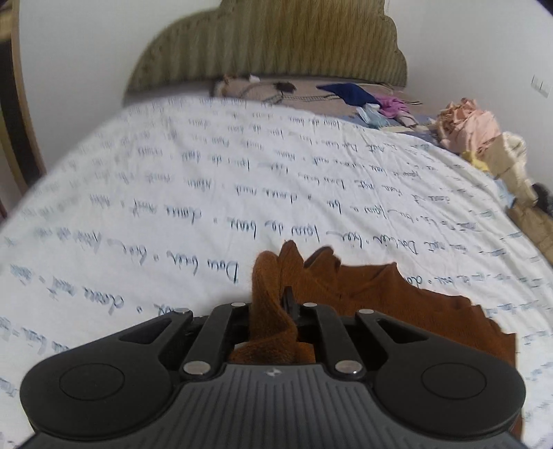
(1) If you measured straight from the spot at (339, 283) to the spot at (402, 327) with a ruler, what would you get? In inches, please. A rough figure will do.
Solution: ~8 in
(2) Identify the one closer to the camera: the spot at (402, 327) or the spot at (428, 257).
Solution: Going with the spot at (402, 327).
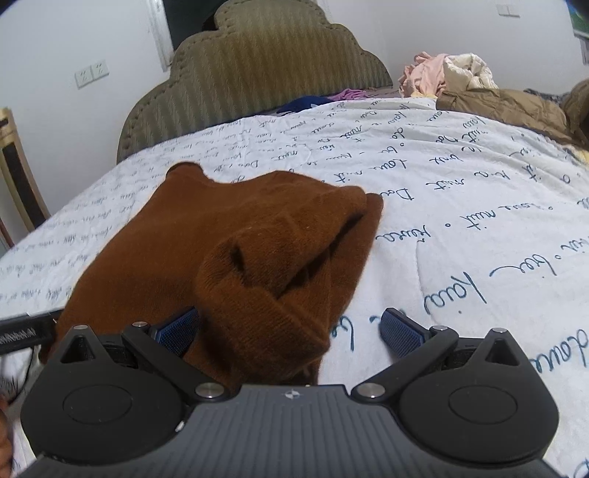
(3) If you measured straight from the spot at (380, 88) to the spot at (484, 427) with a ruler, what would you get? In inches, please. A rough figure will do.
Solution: ~92 in
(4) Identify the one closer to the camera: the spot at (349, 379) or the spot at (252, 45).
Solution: Going with the spot at (349, 379).
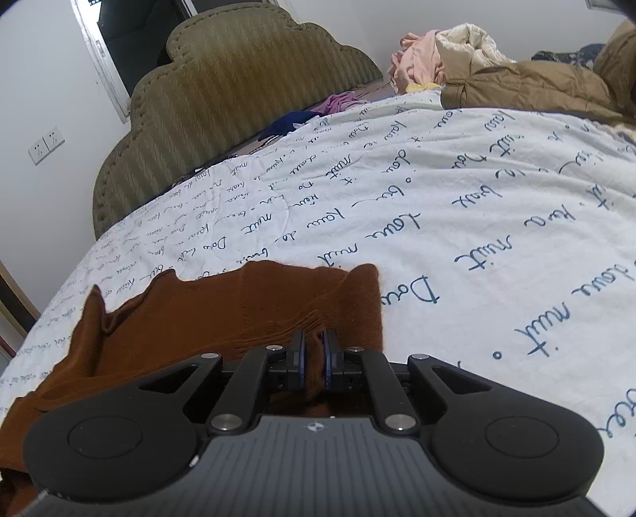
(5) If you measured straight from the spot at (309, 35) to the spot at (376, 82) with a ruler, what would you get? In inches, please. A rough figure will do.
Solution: ~25 in
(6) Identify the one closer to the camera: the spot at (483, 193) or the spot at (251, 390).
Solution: Going with the spot at (251, 390).
